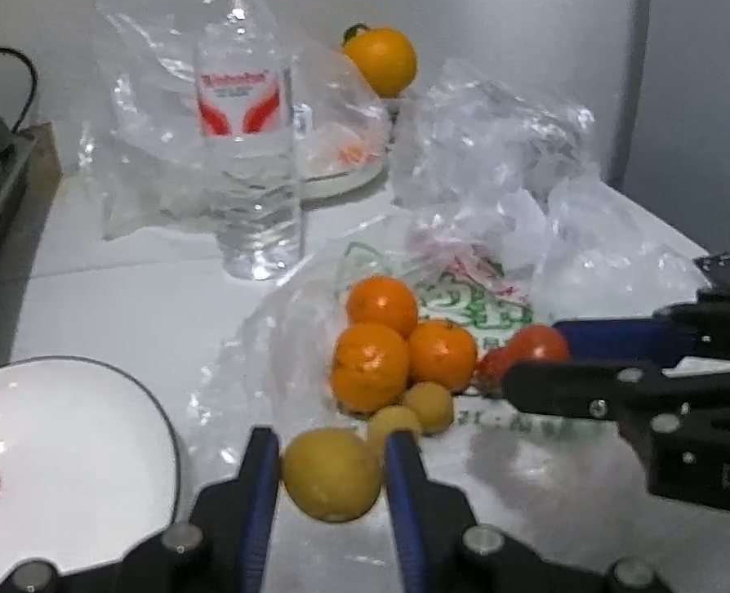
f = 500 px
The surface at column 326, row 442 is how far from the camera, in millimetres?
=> 119
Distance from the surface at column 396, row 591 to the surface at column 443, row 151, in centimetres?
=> 27.1
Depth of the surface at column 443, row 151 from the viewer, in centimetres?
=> 33.2
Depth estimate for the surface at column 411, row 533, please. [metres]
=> 0.082
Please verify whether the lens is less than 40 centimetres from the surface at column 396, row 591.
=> yep
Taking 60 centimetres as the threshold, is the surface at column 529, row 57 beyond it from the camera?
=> yep
